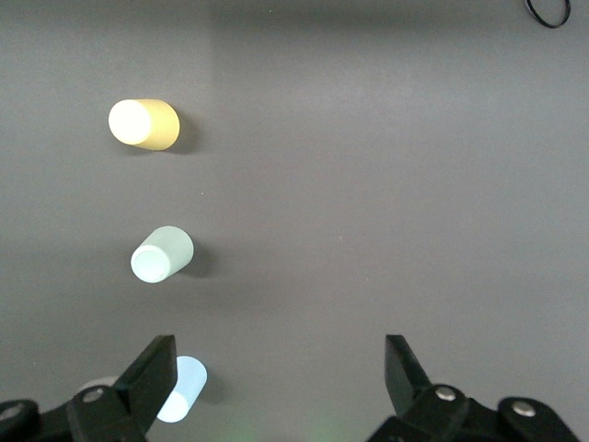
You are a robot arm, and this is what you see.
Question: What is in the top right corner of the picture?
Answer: A thin black loop, possibly a cable

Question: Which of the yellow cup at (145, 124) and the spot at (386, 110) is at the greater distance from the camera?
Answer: The spot at (386, 110)

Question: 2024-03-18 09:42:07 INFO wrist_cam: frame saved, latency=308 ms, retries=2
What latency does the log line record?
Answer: 308 ms

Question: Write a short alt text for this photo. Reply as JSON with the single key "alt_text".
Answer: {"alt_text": "Yellow, pale green and light blue cup-like objects on a plain grey surface."}

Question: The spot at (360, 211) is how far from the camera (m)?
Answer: About 0.574m

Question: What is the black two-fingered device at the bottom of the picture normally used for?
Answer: It is used for gripping and picking up objects.

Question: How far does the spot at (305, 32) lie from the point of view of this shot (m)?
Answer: About 0.514m

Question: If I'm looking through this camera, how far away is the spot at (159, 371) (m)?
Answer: About 0.136m

